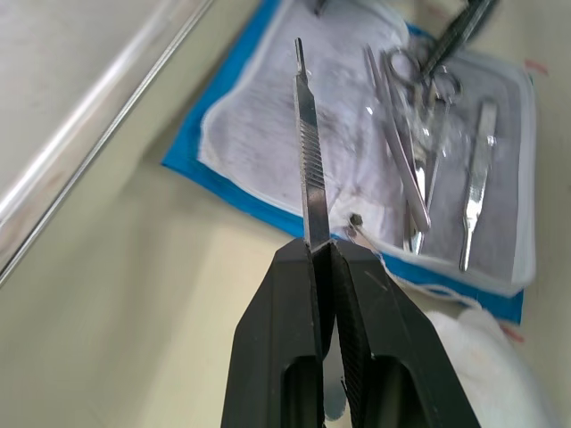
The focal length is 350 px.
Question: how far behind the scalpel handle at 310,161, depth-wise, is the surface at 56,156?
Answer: 3.4 centimetres

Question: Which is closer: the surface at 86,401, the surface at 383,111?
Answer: the surface at 86,401

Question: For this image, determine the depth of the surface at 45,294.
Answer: 12.8 centimetres

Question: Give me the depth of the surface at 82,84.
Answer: 16.1 centimetres

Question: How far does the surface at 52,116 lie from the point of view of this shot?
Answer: 15.3 centimetres

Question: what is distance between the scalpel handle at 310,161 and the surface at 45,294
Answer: 10.8 centimetres

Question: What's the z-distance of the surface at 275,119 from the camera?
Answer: 17.2 centimetres

